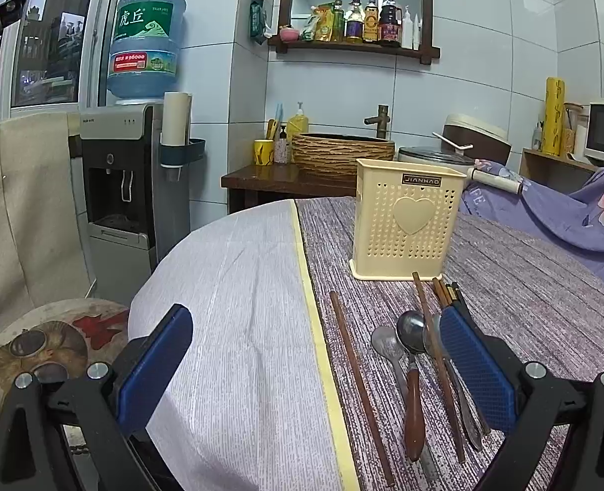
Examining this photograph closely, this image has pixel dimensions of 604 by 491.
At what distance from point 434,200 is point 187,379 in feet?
1.129

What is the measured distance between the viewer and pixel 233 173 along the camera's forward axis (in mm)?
1064

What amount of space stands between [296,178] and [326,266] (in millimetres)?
648

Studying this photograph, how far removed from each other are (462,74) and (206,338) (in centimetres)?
144.8

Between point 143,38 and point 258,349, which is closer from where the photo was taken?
point 258,349

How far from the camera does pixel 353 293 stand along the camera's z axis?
380mm

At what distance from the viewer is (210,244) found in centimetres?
49.5

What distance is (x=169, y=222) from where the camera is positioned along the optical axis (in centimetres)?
101.6

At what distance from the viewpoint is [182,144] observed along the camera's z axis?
855 millimetres

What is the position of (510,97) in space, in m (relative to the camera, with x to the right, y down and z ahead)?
(0.991, -0.682, 1.086)

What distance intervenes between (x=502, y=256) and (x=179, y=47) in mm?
1156

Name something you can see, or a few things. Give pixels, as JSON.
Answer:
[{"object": "water dispenser", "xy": [135, 174]}]

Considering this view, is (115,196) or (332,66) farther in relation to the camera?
(332,66)

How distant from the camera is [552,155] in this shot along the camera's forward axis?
3.079 feet

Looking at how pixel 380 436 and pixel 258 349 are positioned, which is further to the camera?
pixel 258 349

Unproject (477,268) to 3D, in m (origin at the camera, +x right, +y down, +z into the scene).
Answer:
(0.286, 0.044, 0.444)

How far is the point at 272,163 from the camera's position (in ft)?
4.215

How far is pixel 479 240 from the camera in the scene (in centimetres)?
55.9
